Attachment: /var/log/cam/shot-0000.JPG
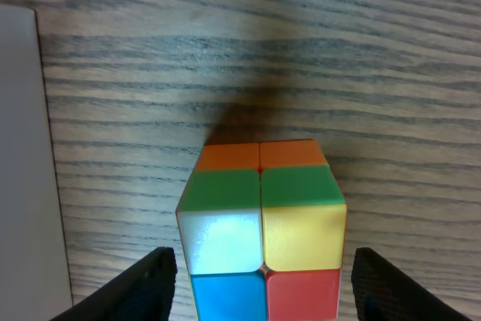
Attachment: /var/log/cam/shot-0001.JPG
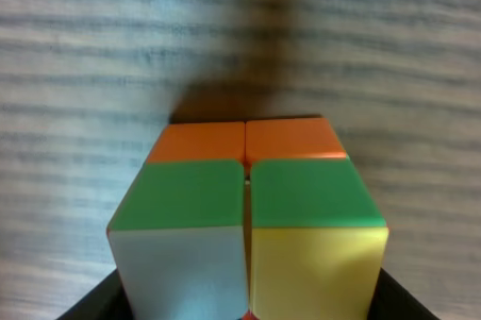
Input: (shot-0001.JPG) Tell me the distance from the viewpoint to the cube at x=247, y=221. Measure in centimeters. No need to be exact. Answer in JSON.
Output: {"value_cm": 7}
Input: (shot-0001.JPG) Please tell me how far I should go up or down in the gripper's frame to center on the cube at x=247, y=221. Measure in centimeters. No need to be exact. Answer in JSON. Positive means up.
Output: {"up_cm": 3}
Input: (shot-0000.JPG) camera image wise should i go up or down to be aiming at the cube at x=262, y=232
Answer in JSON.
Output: {"value": "up"}
